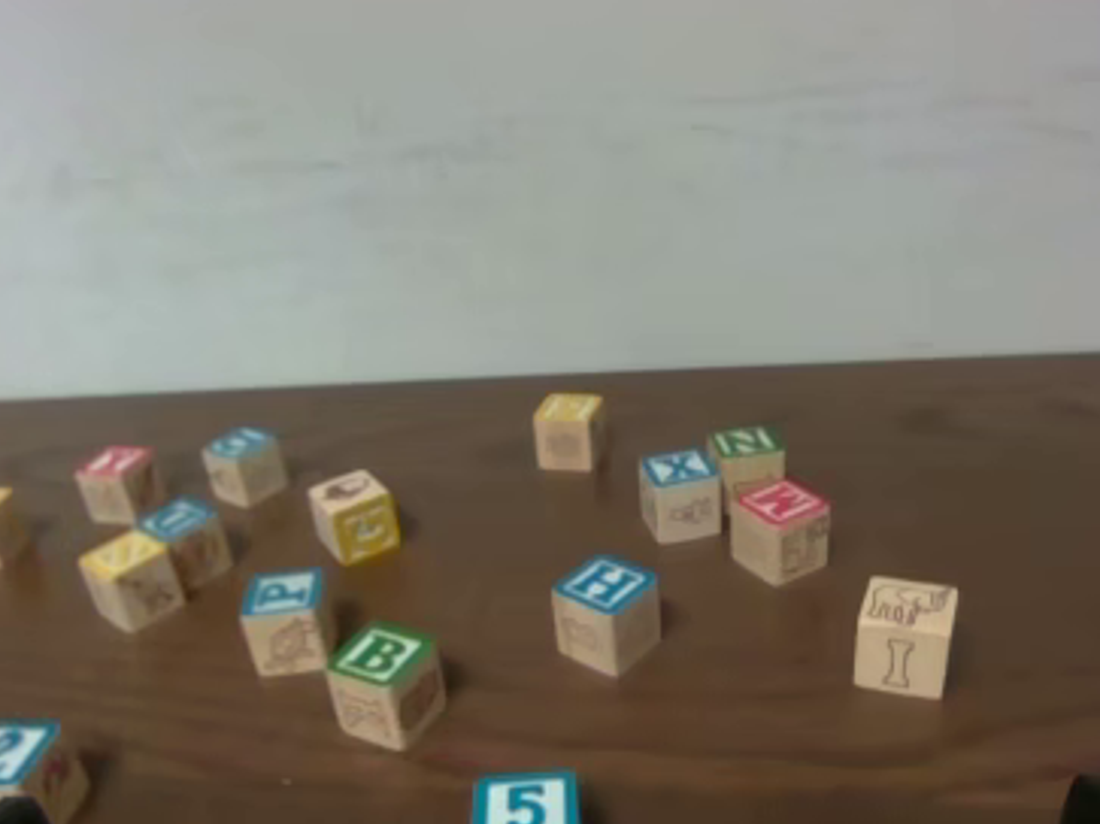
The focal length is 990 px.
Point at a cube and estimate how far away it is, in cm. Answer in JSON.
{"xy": [904, 622], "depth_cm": 33.1}
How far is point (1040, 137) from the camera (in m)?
0.511
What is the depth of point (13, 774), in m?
0.318
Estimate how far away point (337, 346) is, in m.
0.635
